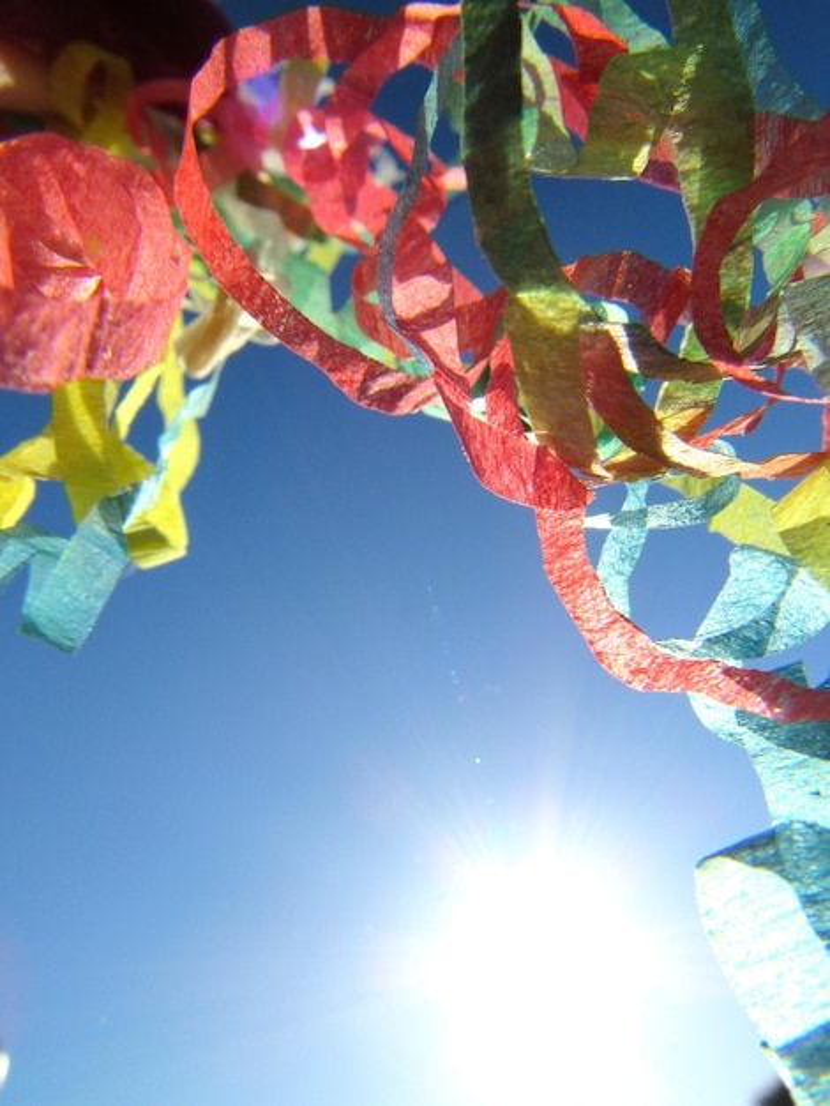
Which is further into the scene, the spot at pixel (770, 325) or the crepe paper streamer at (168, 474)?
The crepe paper streamer at (168, 474)

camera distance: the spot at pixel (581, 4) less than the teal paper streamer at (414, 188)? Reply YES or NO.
NO

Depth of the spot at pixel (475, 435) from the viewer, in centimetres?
~37.7 centimetres

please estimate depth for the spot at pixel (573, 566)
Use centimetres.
~39.5 centimetres

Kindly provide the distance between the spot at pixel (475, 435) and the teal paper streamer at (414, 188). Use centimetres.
~7.1 centimetres

